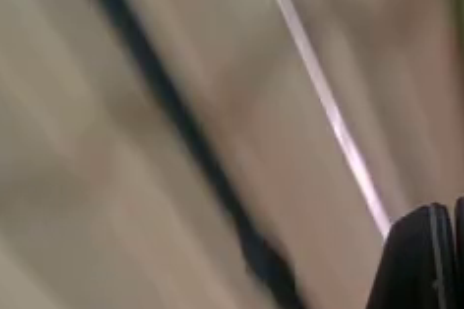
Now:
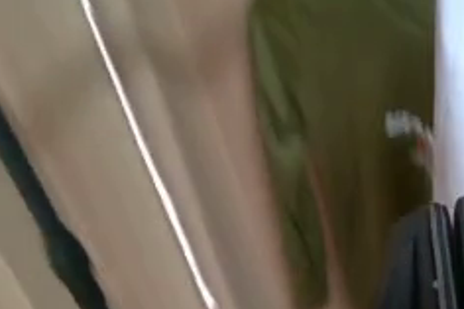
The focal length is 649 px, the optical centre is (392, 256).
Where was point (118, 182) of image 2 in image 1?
[314, 167]
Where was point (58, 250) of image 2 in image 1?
[251, 253]
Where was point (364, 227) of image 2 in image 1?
out of view
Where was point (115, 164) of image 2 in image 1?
[309, 148]
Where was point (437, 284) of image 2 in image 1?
on the gripper
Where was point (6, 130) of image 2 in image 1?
[191, 123]
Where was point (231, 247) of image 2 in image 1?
hidden
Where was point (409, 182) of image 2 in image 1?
out of view
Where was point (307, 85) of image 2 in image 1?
out of view
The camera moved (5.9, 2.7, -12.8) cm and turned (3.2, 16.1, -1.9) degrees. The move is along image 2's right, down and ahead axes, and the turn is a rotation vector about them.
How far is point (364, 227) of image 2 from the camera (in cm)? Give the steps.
In image 1: out of view, so can't triangulate
Estimated depth ≈ 90.4 cm
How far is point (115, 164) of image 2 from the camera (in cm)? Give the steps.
In image 1: (309, 148)
Lens distortion: small
Corrected for the turn = (309, 148) rotated by (-3.2, -16.1, 1.9) degrees = (116, 172)
Shift in y = 172 − 164 = 8 px, too small to triangulate
Estimated depth ≈ 87.0 cm
